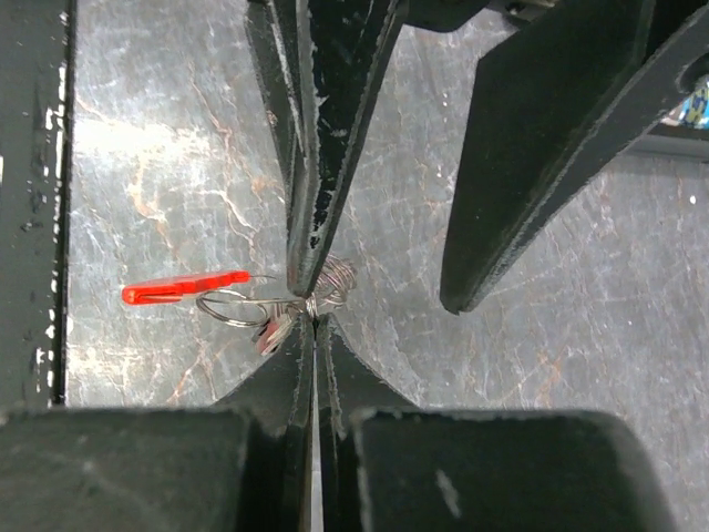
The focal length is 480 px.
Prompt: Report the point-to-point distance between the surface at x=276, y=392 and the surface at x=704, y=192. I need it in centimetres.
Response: 53.9 centimeters

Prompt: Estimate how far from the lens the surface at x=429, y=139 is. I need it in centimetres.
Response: 40.6 centimeters

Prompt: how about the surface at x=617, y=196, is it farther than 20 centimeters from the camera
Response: Yes

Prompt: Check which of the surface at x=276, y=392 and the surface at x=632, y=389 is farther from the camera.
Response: The surface at x=632, y=389

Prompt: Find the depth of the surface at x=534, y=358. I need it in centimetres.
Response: 43.3 centimeters

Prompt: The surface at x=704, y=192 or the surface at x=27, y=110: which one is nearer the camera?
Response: The surface at x=27, y=110

